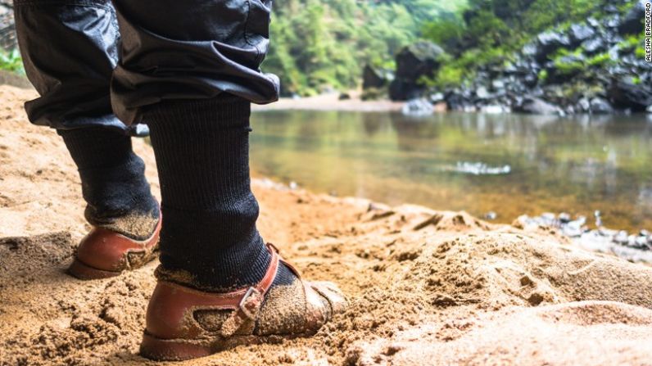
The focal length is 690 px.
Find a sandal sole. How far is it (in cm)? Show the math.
Location: (199, 348)
Edge pixels: (140, 351), (312, 335)
Apparent size = sqrt((312 - 140)**2 + (351 - 335)**2) = 173 px
Physical size ~ 19.5 cm
Distance = focal length * physical size / apparent size = 690 * 19.5 / 173 = 77.8 cm
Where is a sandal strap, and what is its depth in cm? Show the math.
Location: (251, 297)
Edge pixels: (225, 336), (278, 250)
Apparent size = sqrt((278 - 225)**2 + (336 - 250)**2) = 101 px
Physical size ~ 11.9 cm
Distance = focal length * physical size / apparent size = 690 * 11.9 / 101 = 81.3 cm
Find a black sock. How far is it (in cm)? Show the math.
Location: (208, 194)
Edge pixels: (193, 101), (221, 291)
Apparent size = sqrt((221 - 193)**2 + (291 - 101)**2) = 192 px
Physical size ~ 21.4 cm
Distance = focal length * physical size / apparent size = 690 * 21.4 / 192 = 76.9 cm
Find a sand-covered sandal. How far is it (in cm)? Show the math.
Location: (235, 314)
Edge pixels: (145, 331), (343, 296)
Apparent size = sqrt((343 - 145)**2 + (331 - 296)**2) = 201 px
Physical size ~ 23.3 cm
Distance = focal length * physical size / apparent size = 690 * 23.3 / 201 = 80.0 cm
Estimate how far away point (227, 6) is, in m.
0.716
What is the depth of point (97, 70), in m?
0.964
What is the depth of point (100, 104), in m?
0.963
